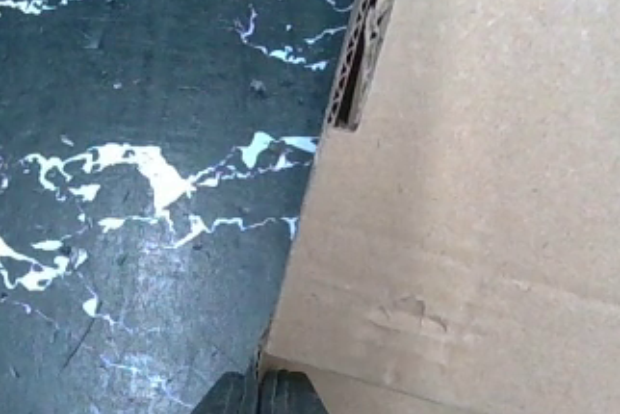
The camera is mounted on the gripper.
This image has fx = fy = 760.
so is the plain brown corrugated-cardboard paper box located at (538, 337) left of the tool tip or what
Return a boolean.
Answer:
False
